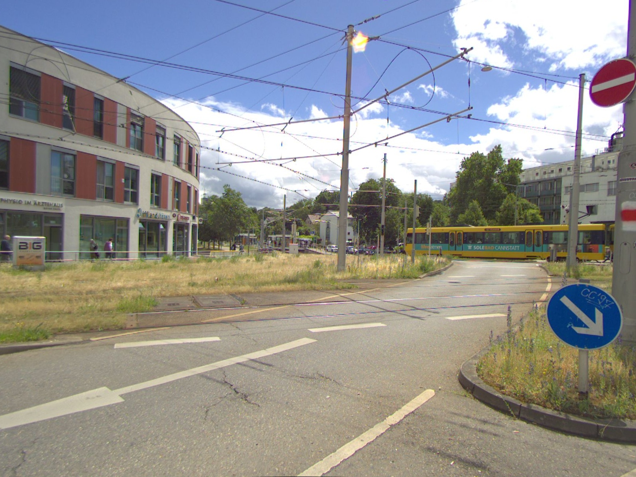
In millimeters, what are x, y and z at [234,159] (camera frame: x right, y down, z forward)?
(-4194, -3803, 19540)

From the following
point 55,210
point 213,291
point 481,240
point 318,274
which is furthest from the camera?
point 481,240

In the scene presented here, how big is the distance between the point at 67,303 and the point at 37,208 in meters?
18.3

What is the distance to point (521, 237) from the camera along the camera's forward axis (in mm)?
38564

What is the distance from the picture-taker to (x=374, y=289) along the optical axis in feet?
38.2

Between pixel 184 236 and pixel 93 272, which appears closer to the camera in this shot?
pixel 93 272

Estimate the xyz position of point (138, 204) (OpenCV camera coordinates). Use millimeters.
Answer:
(-14042, -2551, 30014)

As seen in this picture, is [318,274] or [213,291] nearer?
[213,291]

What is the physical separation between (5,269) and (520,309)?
17945mm

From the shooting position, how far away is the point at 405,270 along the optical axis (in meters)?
16.7

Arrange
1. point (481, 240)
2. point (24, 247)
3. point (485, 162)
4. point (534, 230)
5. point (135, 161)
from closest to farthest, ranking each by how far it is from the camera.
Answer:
point (24, 247), point (135, 161), point (534, 230), point (481, 240), point (485, 162)

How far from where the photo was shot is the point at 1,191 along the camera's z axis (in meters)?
20.8

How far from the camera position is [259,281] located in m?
13.0

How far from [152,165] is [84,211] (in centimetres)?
783

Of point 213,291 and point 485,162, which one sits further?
point 485,162

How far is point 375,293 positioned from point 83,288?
829 cm

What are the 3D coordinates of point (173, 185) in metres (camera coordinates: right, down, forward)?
(-13.48, -4.71, 36.07)

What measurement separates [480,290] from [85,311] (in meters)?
10.5

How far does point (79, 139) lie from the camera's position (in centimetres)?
2486

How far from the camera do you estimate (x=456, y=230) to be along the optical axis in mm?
42112

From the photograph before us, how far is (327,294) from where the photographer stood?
405 inches

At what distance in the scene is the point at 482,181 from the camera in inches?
3010

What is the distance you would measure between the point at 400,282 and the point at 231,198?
113 feet
